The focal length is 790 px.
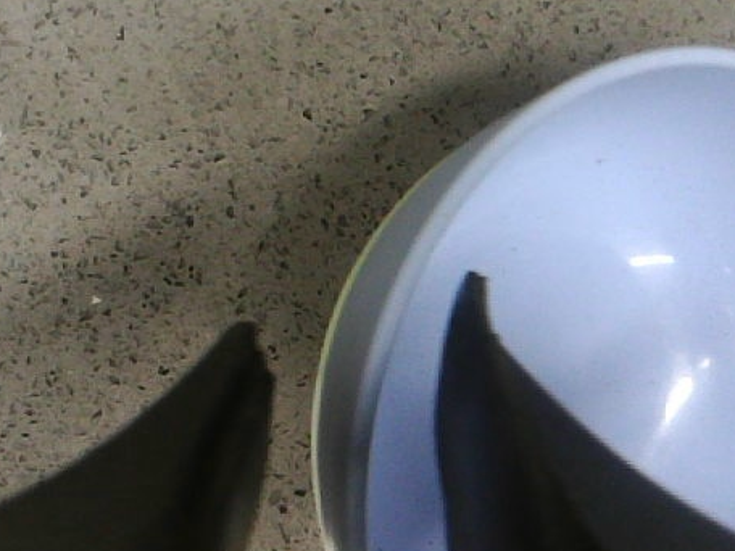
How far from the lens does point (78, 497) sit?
0.08 metres

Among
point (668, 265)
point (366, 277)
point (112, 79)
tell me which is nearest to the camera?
point (366, 277)

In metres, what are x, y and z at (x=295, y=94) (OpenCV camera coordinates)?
(-0.019, -0.048, 0.207)

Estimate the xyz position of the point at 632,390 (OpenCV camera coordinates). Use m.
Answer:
(0.063, 0.027, 0.191)

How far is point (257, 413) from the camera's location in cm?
11.5

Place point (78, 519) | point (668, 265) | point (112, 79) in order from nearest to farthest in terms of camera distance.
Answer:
1. point (78, 519)
2. point (668, 265)
3. point (112, 79)

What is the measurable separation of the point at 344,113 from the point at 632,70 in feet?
0.31

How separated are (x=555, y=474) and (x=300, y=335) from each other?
4.99 inches

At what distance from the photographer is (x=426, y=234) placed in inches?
4.44

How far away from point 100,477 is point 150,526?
0.42 inches

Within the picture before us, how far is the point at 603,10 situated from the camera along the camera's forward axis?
0.705ft

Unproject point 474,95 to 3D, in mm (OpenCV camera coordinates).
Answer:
(29, -49, 211)

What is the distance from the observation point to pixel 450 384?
125 millimetres

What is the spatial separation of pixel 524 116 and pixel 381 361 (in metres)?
0.04

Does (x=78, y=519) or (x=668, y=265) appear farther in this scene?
(x=668, y=265)

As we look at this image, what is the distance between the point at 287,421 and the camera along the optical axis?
7.98 inches

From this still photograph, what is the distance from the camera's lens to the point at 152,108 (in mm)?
204

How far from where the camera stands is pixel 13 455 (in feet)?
0.65

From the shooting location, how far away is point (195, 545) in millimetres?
86

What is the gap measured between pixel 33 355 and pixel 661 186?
15.3cm

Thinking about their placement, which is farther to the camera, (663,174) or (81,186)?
(81,186)

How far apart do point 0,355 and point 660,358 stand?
159mm
